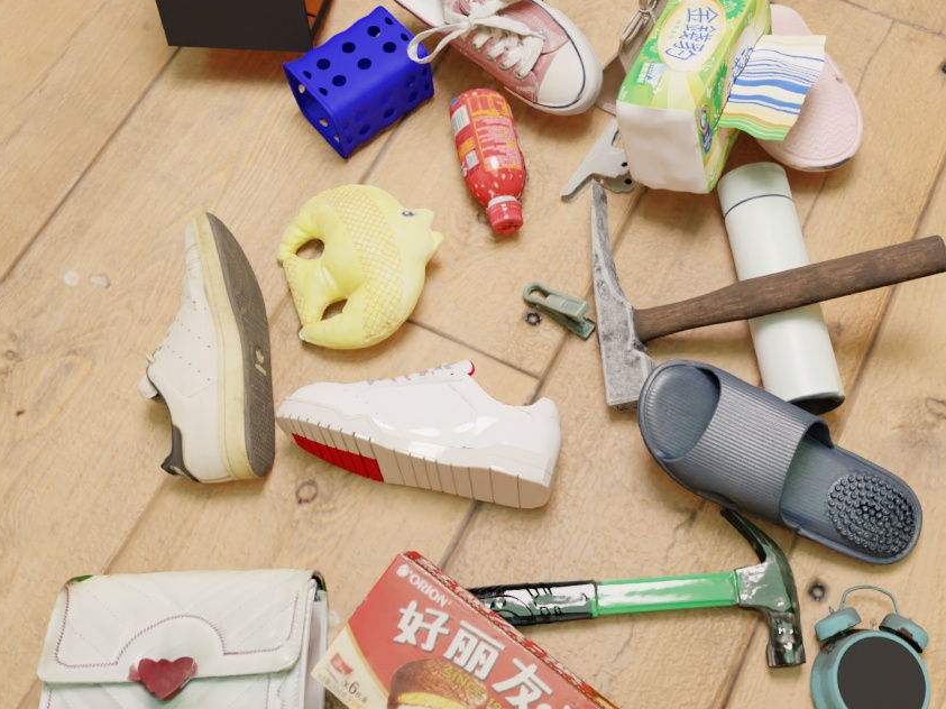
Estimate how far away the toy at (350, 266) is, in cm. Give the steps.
Edge pixels: (276, 249), (438, 249)
True size across the view ≈ 14.8 cm
Size in pixels = 438 - 276 = 162 px
Focal length ≈ 1030 px
Depth = focal length · true size / size in pixels = 1030 · 14.8 / 162 = 94.1 cm
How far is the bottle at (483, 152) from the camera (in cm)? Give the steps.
Edge pixels: (472, 89), (511, 234)
True size across the view ≈ 14.2 cm
Size in pixels = √((511 - 472)² + (234 - 89)²) = 150 px
Depth = focal length · true size / size in pixels = 1030 · 14.2 / 150 = 97.5 cm
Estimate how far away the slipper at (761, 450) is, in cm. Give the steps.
Edge pixels: (639, 398), (920, 535)
True size across the view ≈ 24.8 cm
Size in pixels = √((920 - 639)² + (535 - 398)²) = 313 px
Depth = focal length · true size / size in pixels = 1030 · 24.8 / 313 = 81.6 cm
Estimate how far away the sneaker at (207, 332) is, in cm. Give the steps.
Edge pixels: (197, 215), (211, 483)
True size across the view ≈ 23.4 cm
Size in pixels = √((211 - 197)² + (483 - 215)²) = 268 px
Depth = focal length · true size / size in pixels = 1030 · 23.4 / 268 = 89.9 cm
